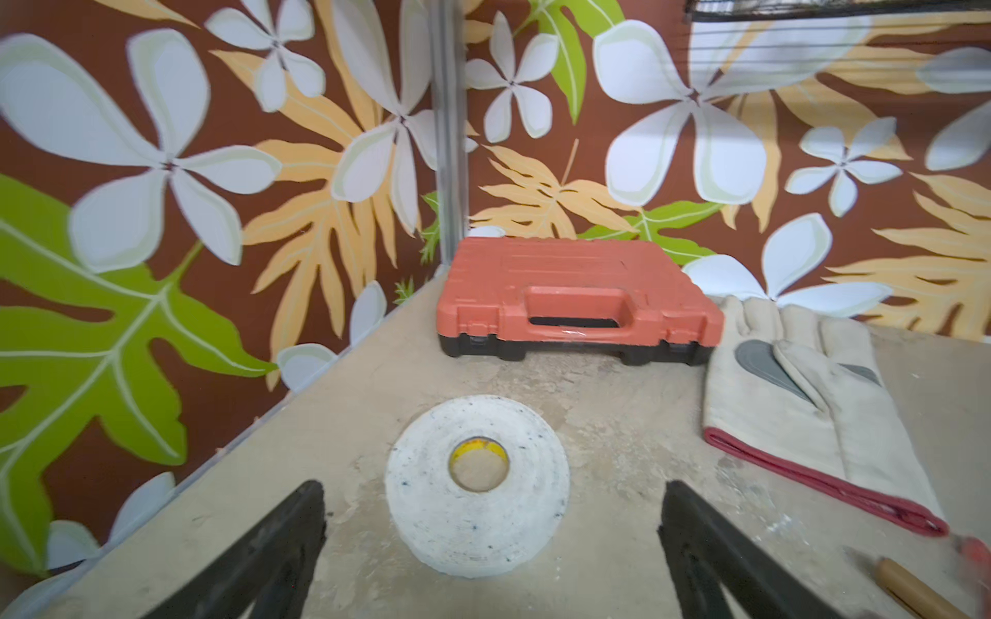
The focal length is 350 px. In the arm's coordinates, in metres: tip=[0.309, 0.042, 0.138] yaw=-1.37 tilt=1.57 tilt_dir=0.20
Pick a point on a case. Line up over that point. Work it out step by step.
Case: at (574, 299)
Going straight down, the gripper lands: below the image
Gap right in the image ~ 0.082 m
Gap up in the image ~ 0.243 m
Image right, in the arm's axes = (cos(yaw), sin(yaw)) = (cos(-1.37), sin(-1.37)) = (0.199, -0.980)
Image up, in the arm's axes = (-sin(yaw), cos(yaw)) = (0.980, 0.199)
Move = gap right * image right + gap up * image up = 0.082 * (0.199, -0.980) + 0.243 * (0.980, 0.199) = (0.254, -0.032) m
New position = tip + move = (0.309, 0.042) + (0.254, -0.032) = (0.563, 0.010) m
Length of the move = sqrt(0.254**2 + (-0.032)**2) = 0.256 m
Already lined up (within 0.02 m)? 0.256 >= 0.02, so no
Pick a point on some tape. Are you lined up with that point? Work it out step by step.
Tape: at (478, 530)
Going straight down, the gripper lands: below the image
Gap right in the image ~ -0.006 m
Gap up in the image ~ 0.062 m
Image right, in the arm's axes = (cos(yaw), sin(yaw)) = (cos(-1.37), sin(-1.37)) = (0.199, -0.980)
Image up, in the arm's axes = (-sin(yaw), cos(yaw)) = (0.980, 0.199)
Move = gap right * image right + gap up * image up = -0.006 * (0.199, -0.980) + 0.062 * (0.980, 0.199) = (0.060, 0.018) m
New position = tip + move = (0.309, 0.042) + (0.060, 0.018) = (0.369, 0.060) m
Length of the move = sqrt(0.060**2 + 0.018**2) = 0.063 m
Lined up (within 0.02 m)? 0.063 >= 0.02, so no
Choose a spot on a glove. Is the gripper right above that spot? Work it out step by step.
Glove: at (794, 391)
Going straight down, the gripper lands: below the image
Gap right in the image ~ 0.260 m
Gap up in the image ~ 0.170 m
Image right, in the arm's axes = (cos(yaw), sin(yaw)) = (cos(-1.37), sin(-1.37)) = (0.199, -0.980)
Image up, in the arm's axes = (-sin(yaw), cos(yaw)) = (0.980, 0.199)
Move = gap right * image right + gap up * image up = 0.260 * (0.199, -0.980) + 0.170 * (0.980, 0.199) = (0.218, -0.221) m
New position = tip + move = (0.309, 0.042) + (0.218, -0.221) = (0.527, -0.179) m
Length of the move = sqrt(0.218**2 + (-0.221)**2) = 0.310 m
Lined up (within 0.02 m)? 0.310 >= 0.02, so no
